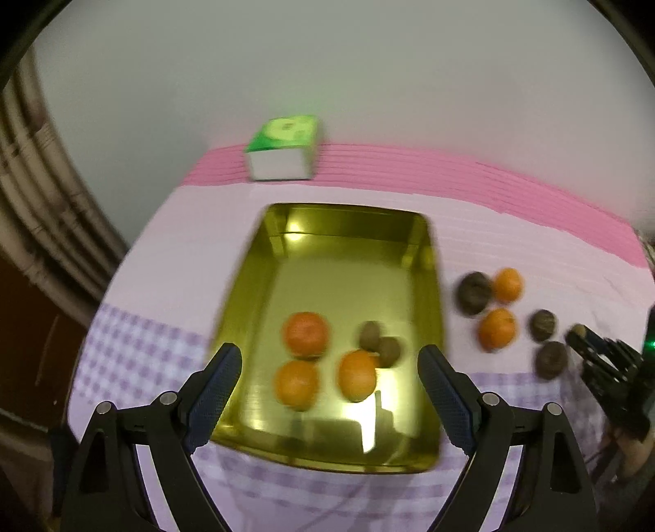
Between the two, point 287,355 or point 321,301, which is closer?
point 287,355

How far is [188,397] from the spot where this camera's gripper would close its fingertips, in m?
0.08

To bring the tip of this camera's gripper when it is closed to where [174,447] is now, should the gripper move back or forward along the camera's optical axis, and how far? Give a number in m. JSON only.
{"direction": "back", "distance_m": 0.084}

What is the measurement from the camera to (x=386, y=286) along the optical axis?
250mm

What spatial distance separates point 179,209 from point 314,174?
22.5cm

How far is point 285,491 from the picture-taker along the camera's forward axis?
146mm

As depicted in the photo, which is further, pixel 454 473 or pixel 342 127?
pixel 342 127

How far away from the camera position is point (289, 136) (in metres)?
0.33

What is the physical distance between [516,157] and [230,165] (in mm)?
554

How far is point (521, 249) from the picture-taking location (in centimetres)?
27.2

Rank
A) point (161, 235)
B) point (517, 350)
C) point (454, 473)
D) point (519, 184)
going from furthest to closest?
point (519, 184)
point (161, 235)
point (517, 350)
point (454, 473)

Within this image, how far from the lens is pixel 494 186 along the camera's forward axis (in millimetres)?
349

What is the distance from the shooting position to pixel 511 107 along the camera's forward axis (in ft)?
0.90

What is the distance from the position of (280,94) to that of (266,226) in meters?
0.28

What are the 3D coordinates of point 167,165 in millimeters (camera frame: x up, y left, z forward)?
(286, 410, 500)

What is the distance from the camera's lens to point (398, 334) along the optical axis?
220 millimetres

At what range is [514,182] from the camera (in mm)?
358

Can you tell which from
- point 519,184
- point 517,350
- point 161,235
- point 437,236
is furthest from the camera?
point 519,184

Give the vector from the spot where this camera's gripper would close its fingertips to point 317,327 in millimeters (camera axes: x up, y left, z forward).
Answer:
(-5, 8, 68)

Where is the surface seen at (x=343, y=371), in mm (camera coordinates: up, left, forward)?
(-71, -12, 179)

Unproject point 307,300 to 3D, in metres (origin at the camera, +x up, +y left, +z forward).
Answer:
(-0.023, 0.020, 0.244)

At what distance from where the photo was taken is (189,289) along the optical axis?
25.7cm

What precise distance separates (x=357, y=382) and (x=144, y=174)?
0.74m

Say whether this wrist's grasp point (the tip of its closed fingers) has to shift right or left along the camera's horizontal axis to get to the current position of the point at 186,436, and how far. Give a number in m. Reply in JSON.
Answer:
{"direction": "left", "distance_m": 0.042}

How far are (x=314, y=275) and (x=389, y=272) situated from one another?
0.08 m

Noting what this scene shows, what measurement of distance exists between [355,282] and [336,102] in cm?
32.5
